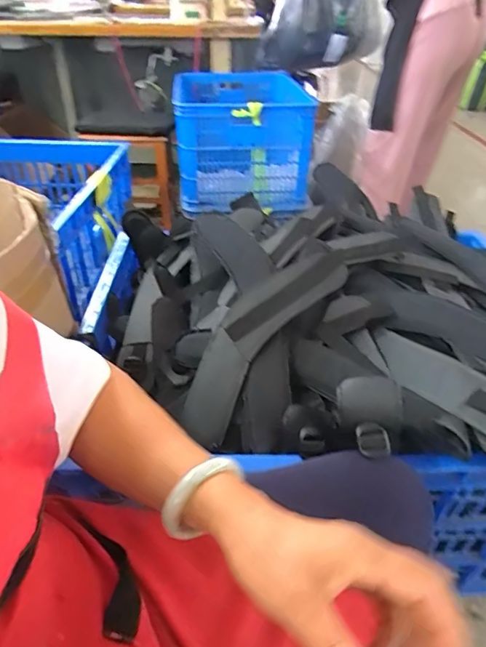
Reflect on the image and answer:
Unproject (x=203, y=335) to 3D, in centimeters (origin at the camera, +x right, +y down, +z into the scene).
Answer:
(-6.3, 1.9, 70.0)

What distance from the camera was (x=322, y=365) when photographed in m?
0.64

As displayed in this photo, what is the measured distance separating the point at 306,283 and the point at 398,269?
22.0cm

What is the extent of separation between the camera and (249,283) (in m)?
0.71

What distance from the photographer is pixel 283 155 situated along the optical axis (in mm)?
1303

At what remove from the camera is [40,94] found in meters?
2.06

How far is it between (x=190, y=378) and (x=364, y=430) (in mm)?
300

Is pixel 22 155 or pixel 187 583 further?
pixel 22 155

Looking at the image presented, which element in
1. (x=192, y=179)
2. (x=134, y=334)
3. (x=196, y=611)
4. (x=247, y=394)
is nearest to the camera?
(x=196, y=611)

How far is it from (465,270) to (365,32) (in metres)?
1.24

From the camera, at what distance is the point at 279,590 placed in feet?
0.84

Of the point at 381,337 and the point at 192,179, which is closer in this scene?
the point at 381,337

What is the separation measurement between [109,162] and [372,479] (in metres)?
1.04

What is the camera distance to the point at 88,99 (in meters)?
1.89

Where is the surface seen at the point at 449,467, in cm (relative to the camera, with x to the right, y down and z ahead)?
(24.5, 17.0, 52.7)

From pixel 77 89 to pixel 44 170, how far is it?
769 millimetres

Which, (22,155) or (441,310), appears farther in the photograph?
(22,155)

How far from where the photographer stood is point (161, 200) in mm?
1677

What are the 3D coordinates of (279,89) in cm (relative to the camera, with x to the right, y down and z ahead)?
(12.8, -82.0, 155.1)

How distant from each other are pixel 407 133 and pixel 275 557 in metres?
1.52

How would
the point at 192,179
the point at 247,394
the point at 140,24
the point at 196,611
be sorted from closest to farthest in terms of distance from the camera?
the point at 196,611 → the point at 247,394 → the point at 192,179 → the point at 140,24

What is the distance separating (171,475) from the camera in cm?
34.2

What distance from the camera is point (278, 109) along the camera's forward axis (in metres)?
1.23
